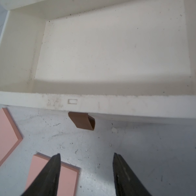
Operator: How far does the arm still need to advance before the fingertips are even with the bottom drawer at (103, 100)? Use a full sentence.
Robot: Looking down the gripper's axis, the fingertips are behind the bottom drawer at (103, 100) by 0.018 m.
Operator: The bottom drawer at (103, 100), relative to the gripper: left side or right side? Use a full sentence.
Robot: To bring the tool in line with the bottom drawer at (103, 100), nudge it right.
